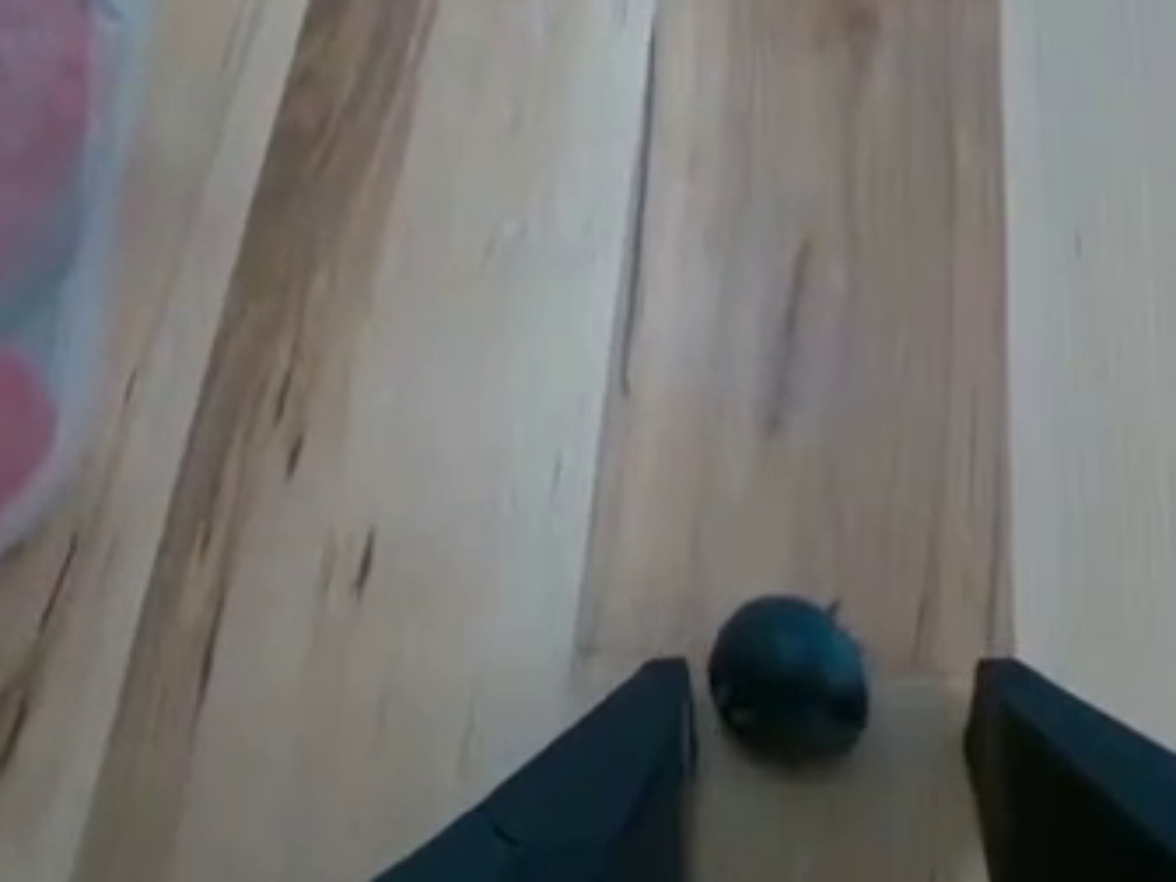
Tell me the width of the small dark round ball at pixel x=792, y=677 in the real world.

0.015 m

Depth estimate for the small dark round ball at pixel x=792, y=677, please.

0.107 m

